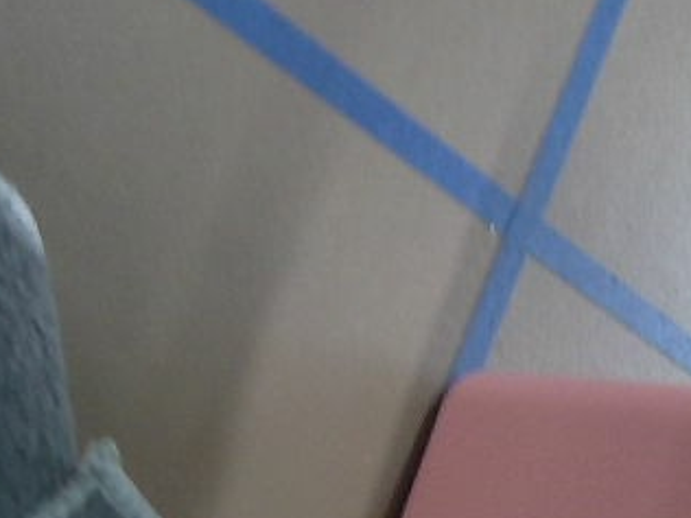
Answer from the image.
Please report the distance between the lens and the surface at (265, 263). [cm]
22.4 cm
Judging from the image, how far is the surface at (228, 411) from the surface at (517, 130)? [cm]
10.9 cm
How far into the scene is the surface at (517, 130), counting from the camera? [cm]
26.9 cm
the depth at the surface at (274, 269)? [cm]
22.5 cm
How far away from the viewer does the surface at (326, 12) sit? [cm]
23.1 cm
